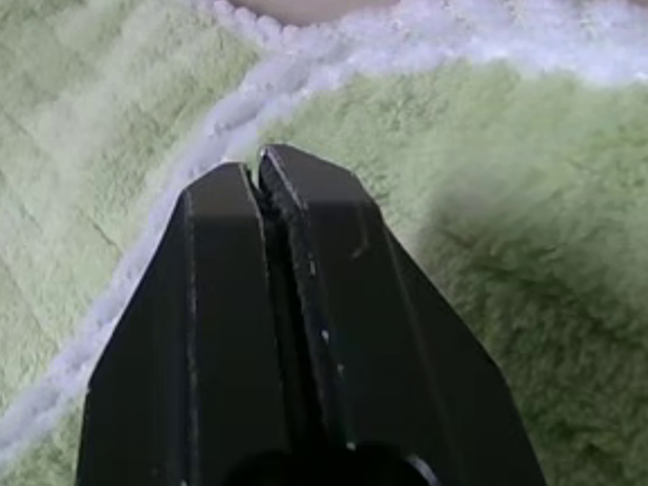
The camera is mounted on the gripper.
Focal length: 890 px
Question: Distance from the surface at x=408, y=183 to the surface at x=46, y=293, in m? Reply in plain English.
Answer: They're about 0.092 meters apart.

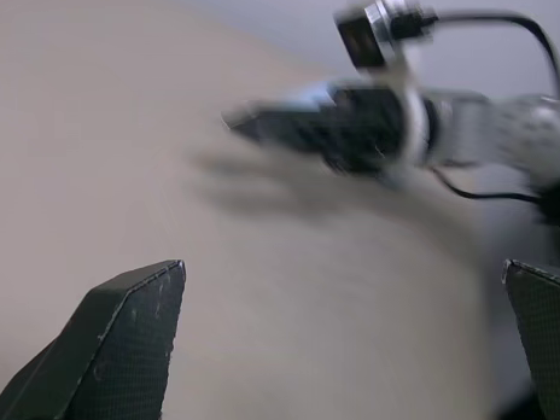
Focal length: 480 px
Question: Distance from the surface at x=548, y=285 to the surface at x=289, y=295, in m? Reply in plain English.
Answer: They're about 0.200 meters apart.

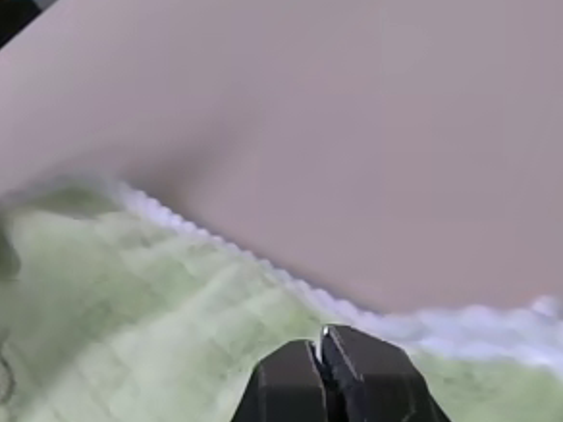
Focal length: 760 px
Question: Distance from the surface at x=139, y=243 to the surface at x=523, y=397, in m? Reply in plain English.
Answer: They're about 0.173 meters apart.

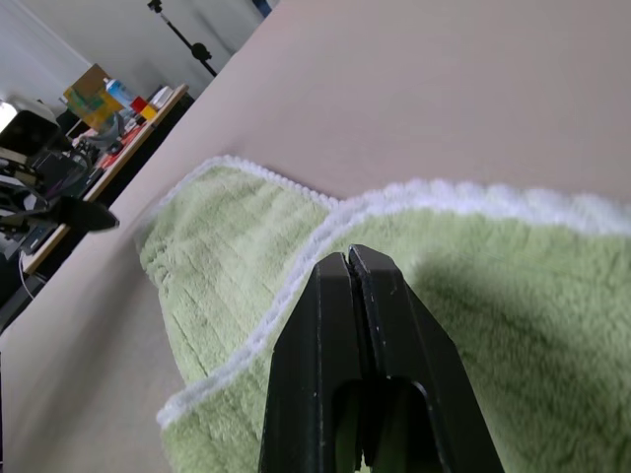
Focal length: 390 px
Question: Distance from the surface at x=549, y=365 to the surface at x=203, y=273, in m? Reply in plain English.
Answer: They're about 0.195 meters apart.

